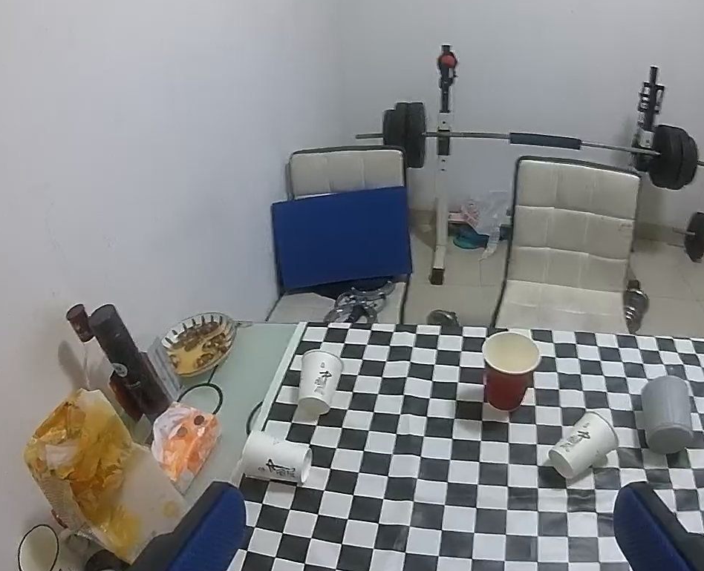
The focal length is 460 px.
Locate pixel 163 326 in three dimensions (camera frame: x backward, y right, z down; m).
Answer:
(-0.974, -0.430, 0.080)

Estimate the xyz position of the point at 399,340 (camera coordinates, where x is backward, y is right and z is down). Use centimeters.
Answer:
(-88.6, 9.3, 10.8)

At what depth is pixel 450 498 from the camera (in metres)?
0.597

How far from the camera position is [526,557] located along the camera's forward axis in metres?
0.499

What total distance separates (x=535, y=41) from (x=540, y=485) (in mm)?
2170

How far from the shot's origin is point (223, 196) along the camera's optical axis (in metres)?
1.206

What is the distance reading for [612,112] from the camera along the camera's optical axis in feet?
6.756

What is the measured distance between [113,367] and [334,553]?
48.9 centimetres

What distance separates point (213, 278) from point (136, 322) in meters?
0.329

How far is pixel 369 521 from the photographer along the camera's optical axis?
587mm

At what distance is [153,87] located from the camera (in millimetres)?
859

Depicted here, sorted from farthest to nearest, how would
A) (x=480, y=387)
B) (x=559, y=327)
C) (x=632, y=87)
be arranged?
(x=632, y=87), (x=559, y=327), (x=480, y=387)

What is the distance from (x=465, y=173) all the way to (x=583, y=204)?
3.900 ft

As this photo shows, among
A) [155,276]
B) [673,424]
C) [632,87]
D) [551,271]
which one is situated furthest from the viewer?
[632,87]

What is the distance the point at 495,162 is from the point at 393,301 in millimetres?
1293

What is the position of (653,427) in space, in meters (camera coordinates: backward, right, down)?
(-0.566, 0.461, 0.210)

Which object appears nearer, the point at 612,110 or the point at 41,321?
the point at 41,321

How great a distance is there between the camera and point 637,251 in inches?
91.52

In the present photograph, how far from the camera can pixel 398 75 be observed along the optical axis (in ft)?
7.295

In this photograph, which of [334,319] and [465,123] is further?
[465,123]

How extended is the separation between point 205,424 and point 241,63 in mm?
1012

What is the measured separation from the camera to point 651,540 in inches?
2.85

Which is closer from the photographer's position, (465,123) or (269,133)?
(269,133)
